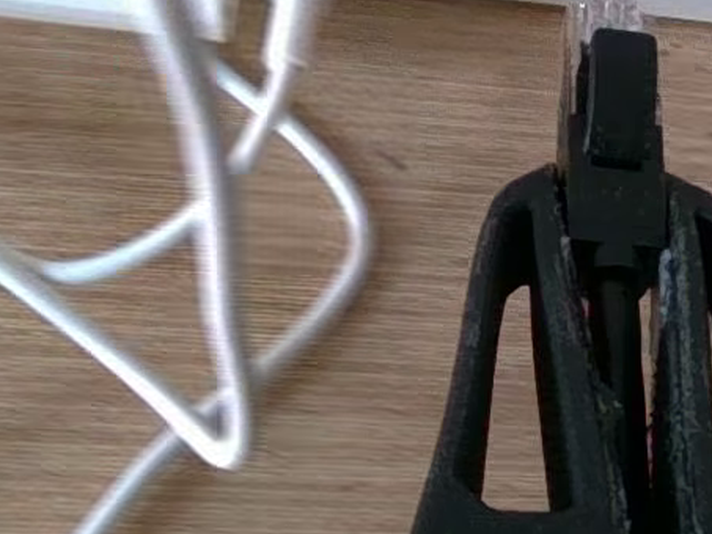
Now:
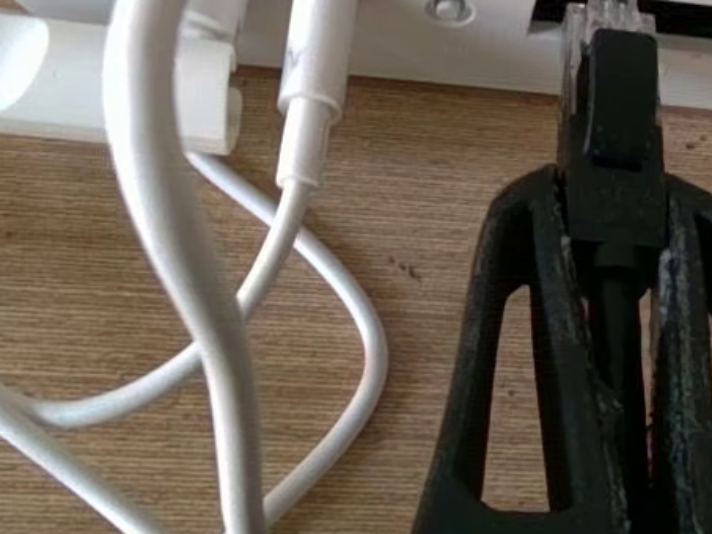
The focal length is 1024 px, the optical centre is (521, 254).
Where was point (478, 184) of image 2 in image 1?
[460, 84]
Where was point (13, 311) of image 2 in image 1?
[22, 193]
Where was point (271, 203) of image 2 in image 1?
[260, 88]
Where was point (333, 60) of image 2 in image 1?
out of view
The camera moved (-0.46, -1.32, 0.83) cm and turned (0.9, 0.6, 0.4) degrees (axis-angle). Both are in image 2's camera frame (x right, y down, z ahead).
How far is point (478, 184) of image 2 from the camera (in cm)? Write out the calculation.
Match in image 1: (460, 84)
Lens distortion: small
Corrected for the turn = (460, 84) rotated by (-0.9, -0.6, -0.4) degrees = (448, 101)
Disparity in y = 101 - 184 = -83 px
Pixels from centre = 101 - 254 = -153 px
Depth = (focal length · move down - pixels from centre · move ahead) / disparity = (1024 · (-1.32) - (-153) · 0.83) / (-83) = (-1351.68 - (-126.99)) / (-83) = -1224.69 / (-83) = 14.8 cm
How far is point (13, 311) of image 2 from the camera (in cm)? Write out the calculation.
Match in image 1: (22, 193)
Lens distortion: small
Corrected for the turn = (22, 193) rotated by (-0.9, -0.6, -0.4) degrees = (9, 212)
Disparity in y = 212 - 311 = -99 px
Pixels from centre = 212 - 254 = -42 px
Depth = (focal length · move down - pixels from centre · move ahead) / disparity = (1024 · (-1.32) - (-42) · 0.83) / (-99) = (-1351.68 - (-34.86)) / (-99) = -1316.82 / (-99) = 13.3 cm
